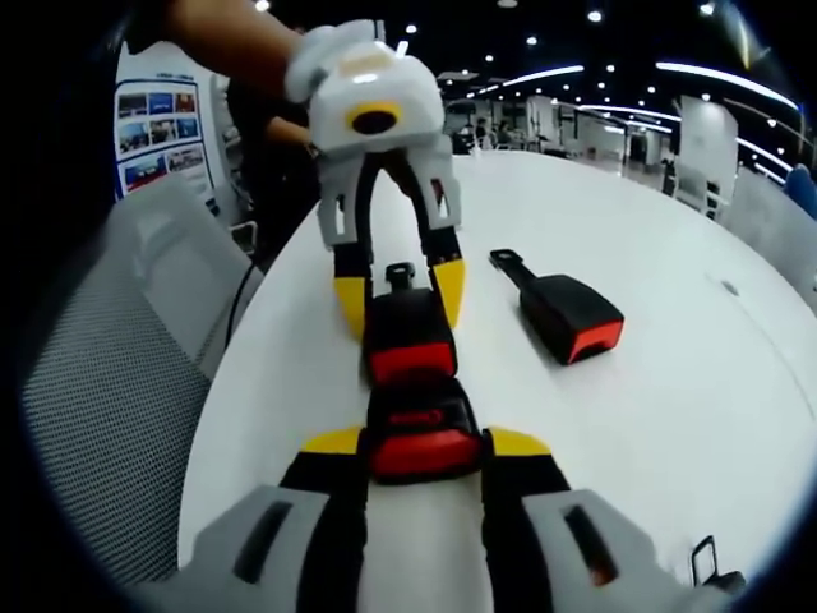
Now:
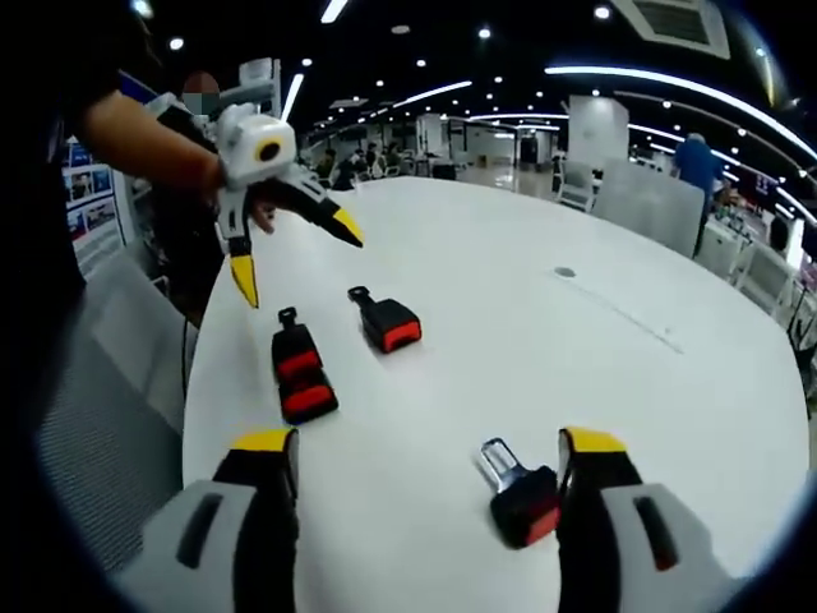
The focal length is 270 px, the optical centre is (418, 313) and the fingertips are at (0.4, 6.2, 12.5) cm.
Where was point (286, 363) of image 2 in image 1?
[390, 354]
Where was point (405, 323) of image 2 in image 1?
[606, 323]
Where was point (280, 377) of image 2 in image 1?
[374, 376]
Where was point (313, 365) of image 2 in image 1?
[443, 371]
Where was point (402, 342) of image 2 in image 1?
[592, 350]
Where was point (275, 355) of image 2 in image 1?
[369, 334]
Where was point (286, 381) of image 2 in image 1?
[386, 386]
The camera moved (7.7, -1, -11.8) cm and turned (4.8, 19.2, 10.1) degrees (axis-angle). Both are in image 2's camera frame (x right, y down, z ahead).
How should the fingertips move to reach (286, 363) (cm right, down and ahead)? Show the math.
In image 1: (390, 354)
Lens distortion: too large to triangulate
Depth ~ 23.9 cm
Right of the camera ~ -13.0 cm
Down from the camera ~ 4.9 cm
Offset = (right, down, depth) - fingertips = (-13.0, 4.9, 23.9) - (0.4, 6.2, 12.5) = (-13.4, -1.3, 11.4) cm
Between the fingers? no
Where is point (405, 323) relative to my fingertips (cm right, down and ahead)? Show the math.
In image 1: (606, 323)
Lens distortion: too large to triangulate
Depth ~ 28.1 cm
Right of the camera = (x - centre x) * depth / focal length = (405 - 418) * 28.1 / 270 = -1.4 cm
Down from the camera = (y - centre y) * depth / focal length = (323 - 313) * 28.1 / 270 = 1.0 cm
Offset = (right, down, depth) - fingertips = (-1.4, 1.0, 28.1) - (0.4, 6.2, 12.5) = (-1.8, -5.2, 15.6) cm
Between the fingers? no
